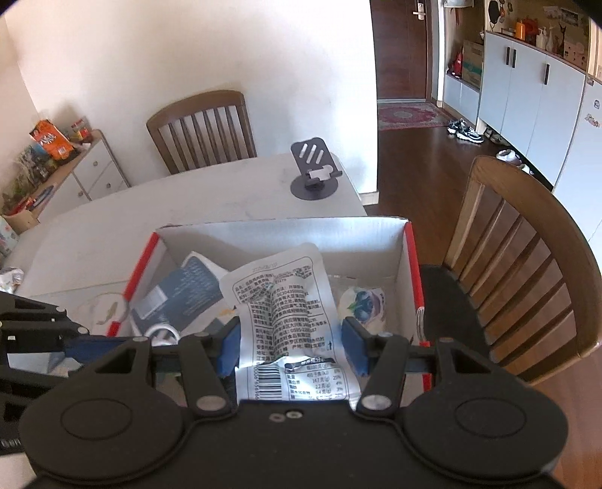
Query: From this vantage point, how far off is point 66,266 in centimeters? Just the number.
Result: 47.5
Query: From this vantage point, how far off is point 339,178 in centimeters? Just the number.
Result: 48.7
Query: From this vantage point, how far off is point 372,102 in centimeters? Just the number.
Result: 109.4
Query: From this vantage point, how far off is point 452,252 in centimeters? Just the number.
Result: 66.3
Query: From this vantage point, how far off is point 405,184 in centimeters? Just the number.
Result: 162.6
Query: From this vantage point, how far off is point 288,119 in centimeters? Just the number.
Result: 114.5
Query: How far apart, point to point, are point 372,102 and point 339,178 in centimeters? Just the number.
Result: 86.7
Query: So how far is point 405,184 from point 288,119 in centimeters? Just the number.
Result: 88.2
